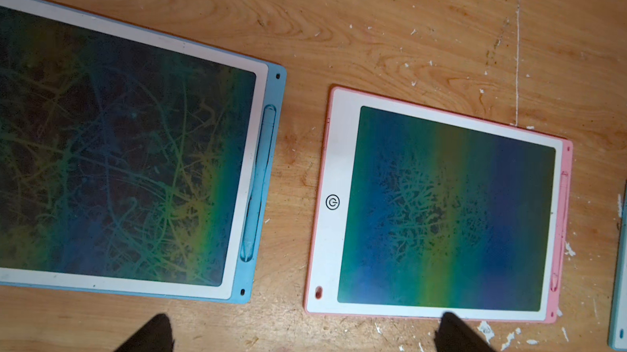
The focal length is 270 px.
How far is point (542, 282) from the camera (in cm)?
28.8
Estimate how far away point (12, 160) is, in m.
0.186
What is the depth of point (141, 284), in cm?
20.5
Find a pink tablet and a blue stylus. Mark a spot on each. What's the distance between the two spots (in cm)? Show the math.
Pink tablet: at (335, 160), depth ≈ 23.8 cm
Blue stylus: at (259, 185), depth ≈ 22.3 cm
Gap in the image plane ≈ 6.9 cm
Depth gap = 23.8 - 22.3 = 1.5 cm
Total distance = sqrt(gap in the image plane^2 + depth gap^2) = sqrt(6.9^2 + 1.5^2) = 7.1 cm
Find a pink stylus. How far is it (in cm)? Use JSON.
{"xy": [562, 230], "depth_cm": 29.3}
